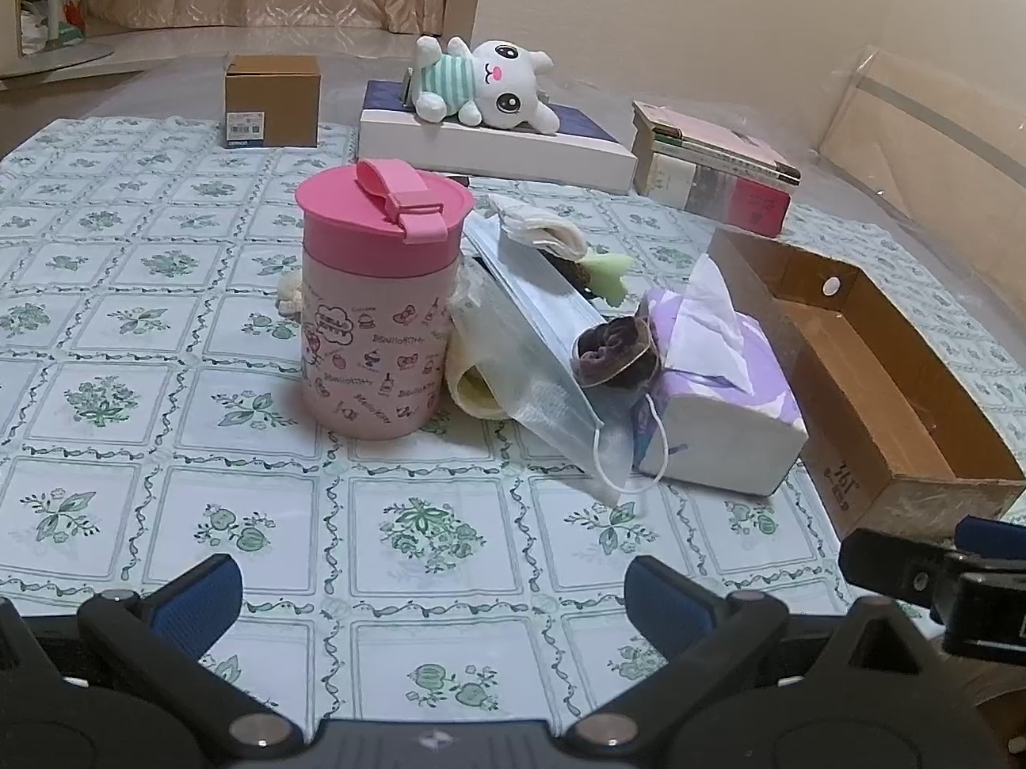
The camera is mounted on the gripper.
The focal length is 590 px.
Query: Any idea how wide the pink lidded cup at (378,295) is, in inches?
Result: 3.0 in.
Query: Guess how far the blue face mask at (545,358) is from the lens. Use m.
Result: 0.328 m.
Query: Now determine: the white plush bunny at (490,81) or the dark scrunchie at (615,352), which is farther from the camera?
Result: The white plush bunny.
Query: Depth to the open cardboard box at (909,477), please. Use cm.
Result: 28.0 cm.
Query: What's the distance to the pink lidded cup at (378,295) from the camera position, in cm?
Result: 28.2 cm.
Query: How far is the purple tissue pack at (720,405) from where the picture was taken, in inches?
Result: 11.8 in.
